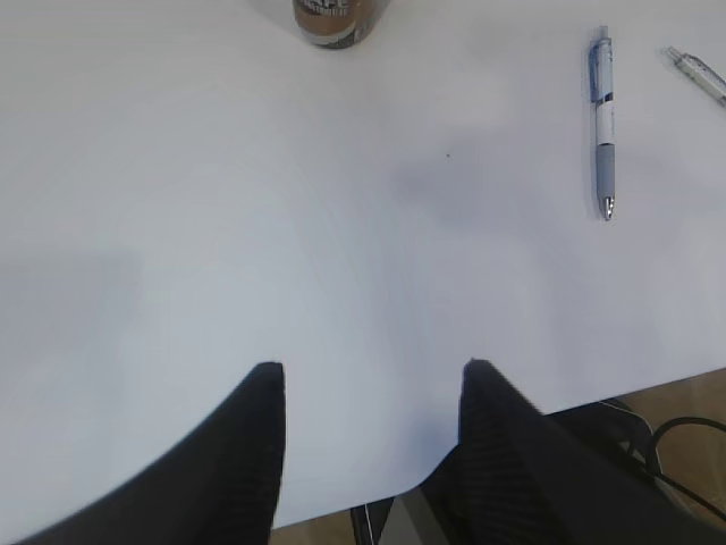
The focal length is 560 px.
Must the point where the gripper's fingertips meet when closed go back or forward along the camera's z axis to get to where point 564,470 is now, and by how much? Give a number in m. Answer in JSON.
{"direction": "back", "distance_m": 0.043}

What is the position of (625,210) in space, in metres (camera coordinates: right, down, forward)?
(0.190, -0.032, 0.409)

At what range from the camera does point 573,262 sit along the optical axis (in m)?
0.400

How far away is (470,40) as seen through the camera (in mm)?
421

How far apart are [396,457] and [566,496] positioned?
31.7 centimetres

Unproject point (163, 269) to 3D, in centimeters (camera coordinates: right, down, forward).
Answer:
(-13.5, 1.0, 37.8)

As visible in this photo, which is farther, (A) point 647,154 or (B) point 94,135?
(A) point 647,154

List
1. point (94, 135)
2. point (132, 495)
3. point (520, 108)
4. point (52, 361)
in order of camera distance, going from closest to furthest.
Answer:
point (132, 495) → point (52, 361) → point (94, 135) → point (520, 108)

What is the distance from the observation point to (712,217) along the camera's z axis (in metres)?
0.412

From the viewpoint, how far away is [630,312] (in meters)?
0.397

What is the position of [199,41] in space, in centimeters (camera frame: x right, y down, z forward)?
(-11.9, -15.4, 40.5)

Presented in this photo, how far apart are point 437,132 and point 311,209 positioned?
0.109m

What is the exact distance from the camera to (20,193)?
380 mm

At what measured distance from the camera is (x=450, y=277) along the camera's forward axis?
392mm

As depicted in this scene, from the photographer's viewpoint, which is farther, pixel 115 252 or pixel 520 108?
pixel 520 108

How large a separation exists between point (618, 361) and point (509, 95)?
8.11 inches

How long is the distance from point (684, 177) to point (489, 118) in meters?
0.151

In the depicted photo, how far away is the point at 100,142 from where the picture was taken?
1.276 ft

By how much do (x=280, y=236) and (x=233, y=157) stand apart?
66mm

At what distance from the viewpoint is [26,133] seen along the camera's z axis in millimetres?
386

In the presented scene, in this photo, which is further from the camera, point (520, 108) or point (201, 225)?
point (520, 108)

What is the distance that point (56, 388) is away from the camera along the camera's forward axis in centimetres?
36.2

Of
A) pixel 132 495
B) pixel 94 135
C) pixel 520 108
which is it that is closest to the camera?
pixel 132 495

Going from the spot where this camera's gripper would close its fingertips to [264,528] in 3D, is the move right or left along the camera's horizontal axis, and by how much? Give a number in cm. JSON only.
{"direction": "left", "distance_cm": 2.0}

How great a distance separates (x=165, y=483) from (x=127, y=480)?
1.072 ft

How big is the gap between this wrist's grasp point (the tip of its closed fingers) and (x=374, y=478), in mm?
273

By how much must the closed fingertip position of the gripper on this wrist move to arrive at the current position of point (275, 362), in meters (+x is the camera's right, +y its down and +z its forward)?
(-0.062, 0.041, 0.254)
